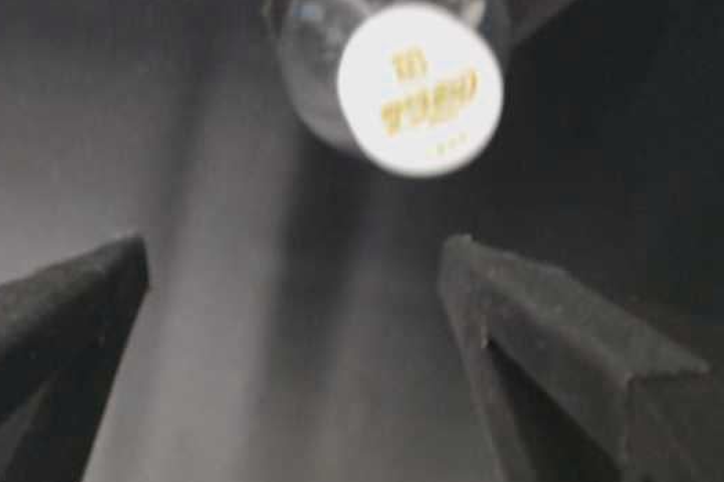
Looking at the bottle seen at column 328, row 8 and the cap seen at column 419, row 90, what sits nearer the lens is the cap.
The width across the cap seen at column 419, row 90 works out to 3.2 centimeters.
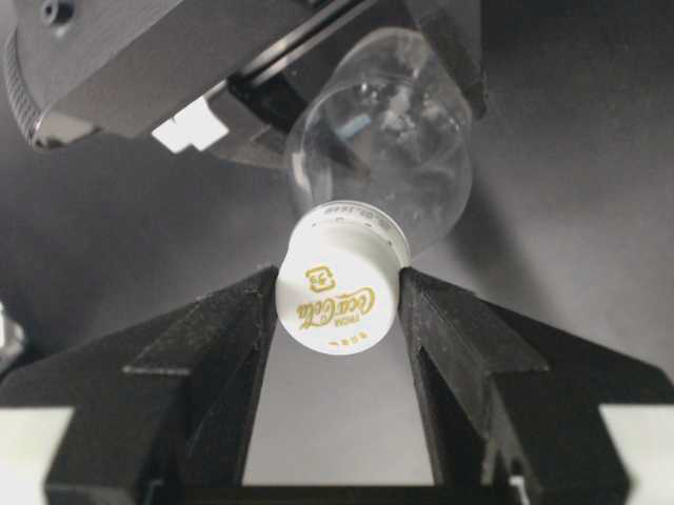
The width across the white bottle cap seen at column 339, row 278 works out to 2.8 centimeters.
